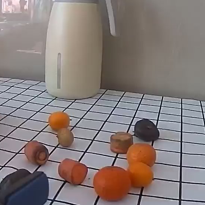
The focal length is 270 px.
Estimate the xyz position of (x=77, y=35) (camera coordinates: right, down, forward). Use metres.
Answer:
(-0.058, -0.145, 0.594)

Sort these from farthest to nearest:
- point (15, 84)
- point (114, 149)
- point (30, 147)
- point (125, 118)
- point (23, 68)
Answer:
point (23, 68) > point (15, 84) > point (125, 118) > point (114, 149) > point (30, 147)

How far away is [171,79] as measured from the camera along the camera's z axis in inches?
27.40

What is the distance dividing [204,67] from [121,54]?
0.216m

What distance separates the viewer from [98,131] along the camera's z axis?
0.489 metres

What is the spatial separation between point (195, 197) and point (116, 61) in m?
0.475

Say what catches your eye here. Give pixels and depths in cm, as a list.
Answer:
- cream jug (75, 38): 59.4 cm
- small yellowish fruit (65, 137): 42.0 cm

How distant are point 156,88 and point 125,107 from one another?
0.148 m

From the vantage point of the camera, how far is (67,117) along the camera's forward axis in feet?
1.563

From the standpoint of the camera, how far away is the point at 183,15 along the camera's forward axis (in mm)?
643

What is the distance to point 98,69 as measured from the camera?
0.651m

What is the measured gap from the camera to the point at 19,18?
0.767 metres

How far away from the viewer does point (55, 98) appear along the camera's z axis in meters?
0.642

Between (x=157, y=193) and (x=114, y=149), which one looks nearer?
(x=157, y=193)

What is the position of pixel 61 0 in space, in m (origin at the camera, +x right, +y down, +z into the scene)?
(-0.097, -0.225, 0.585)

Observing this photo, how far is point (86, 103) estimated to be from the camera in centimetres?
61.6

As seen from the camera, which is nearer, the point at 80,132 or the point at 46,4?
the point at 80,132

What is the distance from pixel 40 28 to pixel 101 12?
198mm
